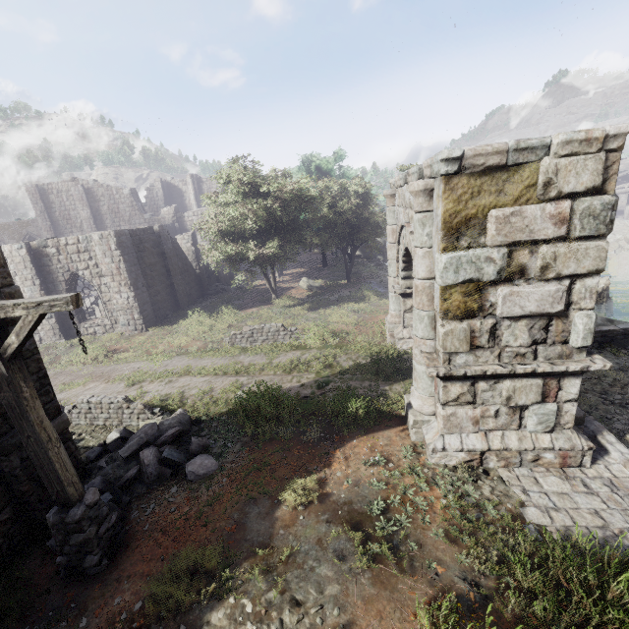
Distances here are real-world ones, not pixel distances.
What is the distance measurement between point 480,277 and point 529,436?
11.7 feet

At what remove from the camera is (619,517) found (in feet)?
17.3

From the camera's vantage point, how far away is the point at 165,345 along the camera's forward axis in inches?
630

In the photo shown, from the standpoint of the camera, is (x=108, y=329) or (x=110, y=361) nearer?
(x=110, y=361)

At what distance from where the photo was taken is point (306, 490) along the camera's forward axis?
6.07m

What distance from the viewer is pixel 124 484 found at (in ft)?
22.9

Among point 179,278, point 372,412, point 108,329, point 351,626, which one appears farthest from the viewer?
point 179,278

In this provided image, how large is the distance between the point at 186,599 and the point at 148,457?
3578mm

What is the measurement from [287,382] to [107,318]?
1406 cm

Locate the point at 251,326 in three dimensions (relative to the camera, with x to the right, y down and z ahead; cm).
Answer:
(-282, 55, 1398)

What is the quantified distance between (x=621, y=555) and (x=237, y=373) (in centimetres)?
1023

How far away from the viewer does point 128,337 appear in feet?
58.7

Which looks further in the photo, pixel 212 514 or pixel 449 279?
pixel 212 514

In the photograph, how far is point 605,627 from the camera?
3777 millimetres

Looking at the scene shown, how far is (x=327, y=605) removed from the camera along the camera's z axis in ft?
14.3

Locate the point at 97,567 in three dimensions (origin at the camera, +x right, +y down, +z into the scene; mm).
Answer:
(-3655, 4269, 5305)

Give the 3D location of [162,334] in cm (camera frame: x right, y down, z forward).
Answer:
(-851, 113, 1762)

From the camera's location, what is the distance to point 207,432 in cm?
866

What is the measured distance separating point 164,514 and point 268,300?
1665 cm

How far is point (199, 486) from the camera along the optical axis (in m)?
6.84

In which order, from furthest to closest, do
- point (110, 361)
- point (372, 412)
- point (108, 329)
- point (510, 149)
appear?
point (108, 329)
point (110, 361)
point (372, 412)
point (510, 149)

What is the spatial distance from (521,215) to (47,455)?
825cm

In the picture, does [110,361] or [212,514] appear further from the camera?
[110,361]
